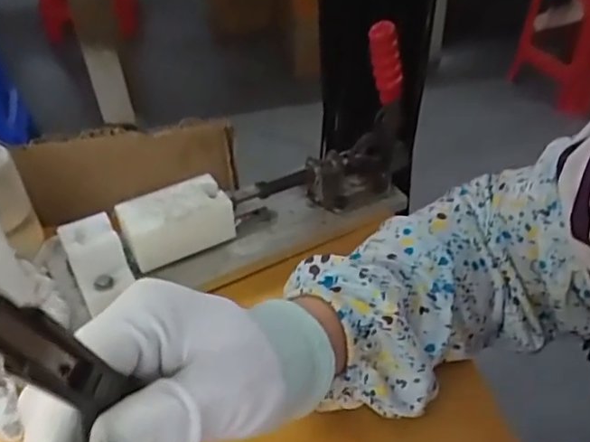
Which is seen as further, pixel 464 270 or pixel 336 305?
pixel 464 270

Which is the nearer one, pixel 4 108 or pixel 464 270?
pixel 464 270

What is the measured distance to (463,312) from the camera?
13.43 inches

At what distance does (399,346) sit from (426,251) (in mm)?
62

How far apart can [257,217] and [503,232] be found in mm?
183

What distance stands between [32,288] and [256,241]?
0.151 m

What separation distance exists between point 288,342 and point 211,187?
19.7cm

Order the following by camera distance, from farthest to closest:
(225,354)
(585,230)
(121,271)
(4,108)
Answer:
1. (4,108)
2. (121,271)
3. (585,230)
4. (225,354)

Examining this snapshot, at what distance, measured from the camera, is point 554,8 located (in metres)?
1.916

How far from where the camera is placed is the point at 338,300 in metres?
0.278

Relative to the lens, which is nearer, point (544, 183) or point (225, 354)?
point (225, 354)

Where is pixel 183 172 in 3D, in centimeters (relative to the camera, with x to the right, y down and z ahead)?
(-9.2, -4.0, 49.9)

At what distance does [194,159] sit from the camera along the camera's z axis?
49.5cm

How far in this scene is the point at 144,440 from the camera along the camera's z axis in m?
0.176

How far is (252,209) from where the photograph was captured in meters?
0.453

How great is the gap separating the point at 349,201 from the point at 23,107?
1553 mm

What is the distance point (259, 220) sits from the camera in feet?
1.474

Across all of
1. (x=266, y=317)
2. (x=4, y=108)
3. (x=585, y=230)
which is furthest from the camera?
(x=4, y=108)

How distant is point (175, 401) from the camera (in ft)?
0.633

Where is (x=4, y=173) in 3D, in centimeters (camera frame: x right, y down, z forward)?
(-20.6, -3.4, 43.1)

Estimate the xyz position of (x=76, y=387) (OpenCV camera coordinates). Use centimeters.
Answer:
(-5.8, 4.4, 16.1)

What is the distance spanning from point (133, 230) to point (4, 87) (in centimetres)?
149.3

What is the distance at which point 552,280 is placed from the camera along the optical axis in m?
0.315
